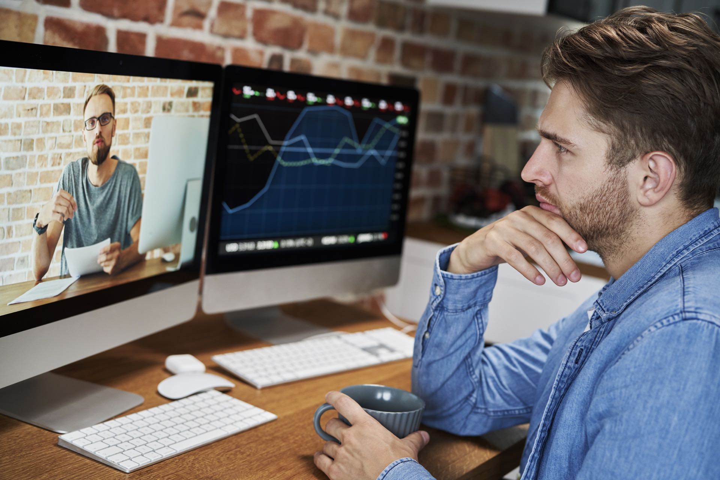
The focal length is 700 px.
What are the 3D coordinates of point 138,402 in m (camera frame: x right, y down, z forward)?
(-0.34, 0.25, 1.07)

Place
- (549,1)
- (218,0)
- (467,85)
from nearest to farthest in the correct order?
(218,0), (549,1), (467,85)

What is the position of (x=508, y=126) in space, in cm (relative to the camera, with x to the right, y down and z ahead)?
(57, -44, 272)

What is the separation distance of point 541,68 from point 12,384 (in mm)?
956

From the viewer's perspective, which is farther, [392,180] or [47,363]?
[392,180]

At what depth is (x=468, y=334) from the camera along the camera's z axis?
1.17 m

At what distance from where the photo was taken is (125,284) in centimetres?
109

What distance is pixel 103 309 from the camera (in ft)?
3.43

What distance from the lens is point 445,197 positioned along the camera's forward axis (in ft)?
8.50

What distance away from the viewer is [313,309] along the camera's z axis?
5.58 feet

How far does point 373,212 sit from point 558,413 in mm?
769

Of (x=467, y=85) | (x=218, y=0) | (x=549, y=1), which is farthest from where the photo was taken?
(x=467, y=85)

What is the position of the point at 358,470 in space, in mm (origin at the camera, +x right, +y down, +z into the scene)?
(-2, 298, 910)

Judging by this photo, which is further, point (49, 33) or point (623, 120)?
point (49, 33)

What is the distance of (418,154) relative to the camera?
2354mm

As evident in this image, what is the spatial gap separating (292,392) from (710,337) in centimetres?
69

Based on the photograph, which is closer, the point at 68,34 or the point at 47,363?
the point at 47,363

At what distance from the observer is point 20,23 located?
117 centimetres

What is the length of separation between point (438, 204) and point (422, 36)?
62cm

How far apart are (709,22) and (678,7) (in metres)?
1.05

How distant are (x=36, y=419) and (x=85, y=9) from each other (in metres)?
0.73

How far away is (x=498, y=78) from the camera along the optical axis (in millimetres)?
2730

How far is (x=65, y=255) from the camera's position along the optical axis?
0.97 metres
